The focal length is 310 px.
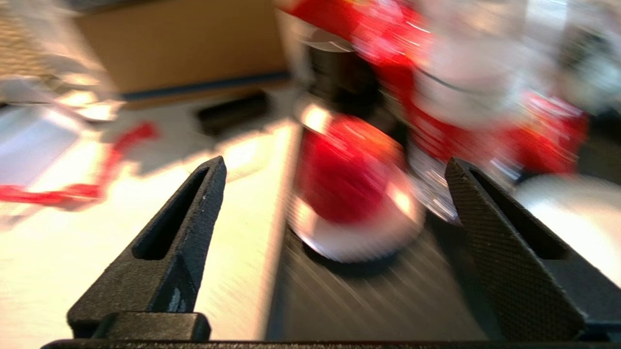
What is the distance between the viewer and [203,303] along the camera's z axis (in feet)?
0.757

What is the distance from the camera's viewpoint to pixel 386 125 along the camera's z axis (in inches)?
13.58

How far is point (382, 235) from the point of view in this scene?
240 millimetres

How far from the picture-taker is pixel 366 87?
0.373 metres

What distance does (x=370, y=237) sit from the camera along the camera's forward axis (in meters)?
0.240
